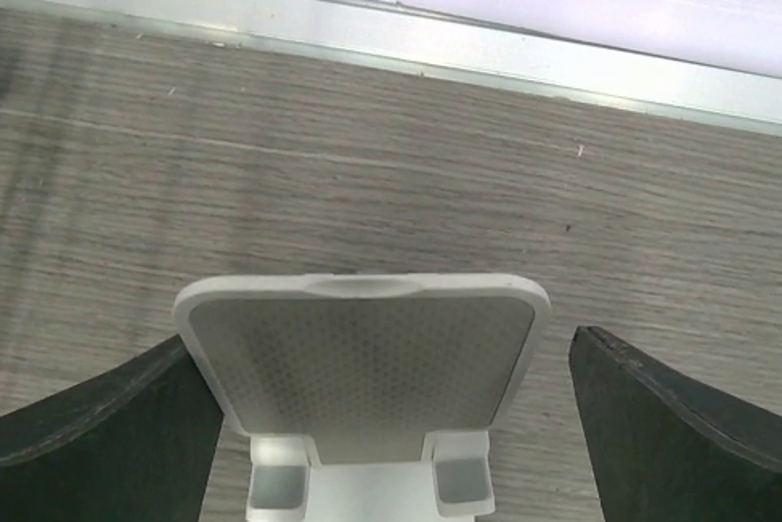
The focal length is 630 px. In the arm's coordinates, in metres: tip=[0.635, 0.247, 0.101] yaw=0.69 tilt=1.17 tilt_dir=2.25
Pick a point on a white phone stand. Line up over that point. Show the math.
White phone stand: at (363, 413)
Where the gripper would land: (398, 341)
Error right in the picture ≈ -0.008 m
Error up in the picture ≈ -0.017 m
Picture right, in the arm's axes = (cos(yaw), sin(yaw)) = (cos(0.69), sin(0.69)) = (0.771, 0.637)
Picture up, in the arm's axes = (-sin(yaw), cos(yaw)) = (-0.637, 0.771)
Move = error right * picture right + error up * picture up = -0.008 * (0.771, 0.637) + (-0.017) * (-0.637, 0.771) = (0.005, -0.018) m
Target = tip + move = (0.635, 0.247) + (0.005, -0.018) = (0.640, 0.229) m
Distance to move = sqrt(0.005^2 + (-0.018)^2) = 0.019 m
Lined up to begin with (within 0.02 m)? 0.019 < 0.02, so yes
